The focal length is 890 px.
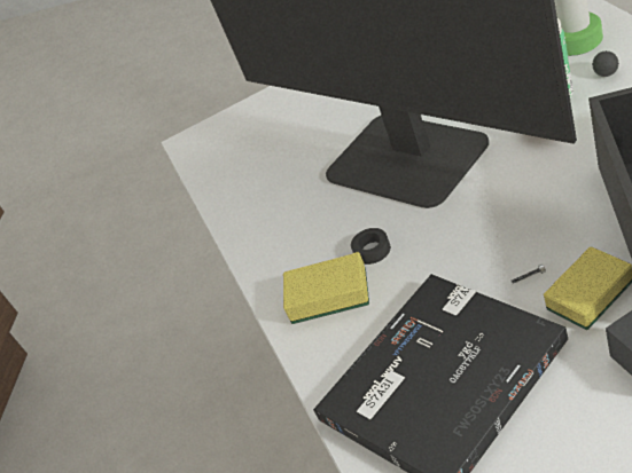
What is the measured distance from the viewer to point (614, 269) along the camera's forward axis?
1.040m

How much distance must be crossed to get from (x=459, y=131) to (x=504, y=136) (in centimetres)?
7.0

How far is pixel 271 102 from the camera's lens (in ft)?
5.262

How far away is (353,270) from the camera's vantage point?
1.173 meters

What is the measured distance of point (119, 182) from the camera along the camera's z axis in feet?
9.042

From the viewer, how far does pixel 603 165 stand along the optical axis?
1141 mm

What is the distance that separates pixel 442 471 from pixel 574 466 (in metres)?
0.135

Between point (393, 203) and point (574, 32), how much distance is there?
42.0 cm

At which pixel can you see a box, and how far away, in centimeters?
(442, 381), 101.0 centimeters

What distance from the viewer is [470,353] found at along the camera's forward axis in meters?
1.026

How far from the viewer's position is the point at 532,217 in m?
1.186

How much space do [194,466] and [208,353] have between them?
1.007 ft

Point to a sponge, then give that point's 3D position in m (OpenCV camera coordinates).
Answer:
[325,289], at (0.012, 0.069, 1.165)

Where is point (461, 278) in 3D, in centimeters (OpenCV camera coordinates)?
(18.9, 5.5, 114.8)

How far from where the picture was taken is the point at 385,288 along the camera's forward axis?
1.179 m

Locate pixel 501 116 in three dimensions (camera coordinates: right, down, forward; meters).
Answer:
(0.243, -0.158, 1.152)
